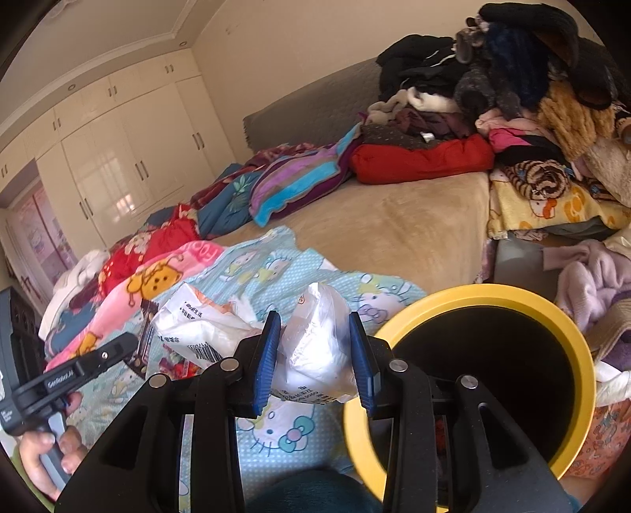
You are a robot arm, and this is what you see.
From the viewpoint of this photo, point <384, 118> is seven hundred ninety-one millimetres away.
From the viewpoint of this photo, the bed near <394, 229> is five hundred three millimetres away.
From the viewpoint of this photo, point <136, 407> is fifty millimetres away.
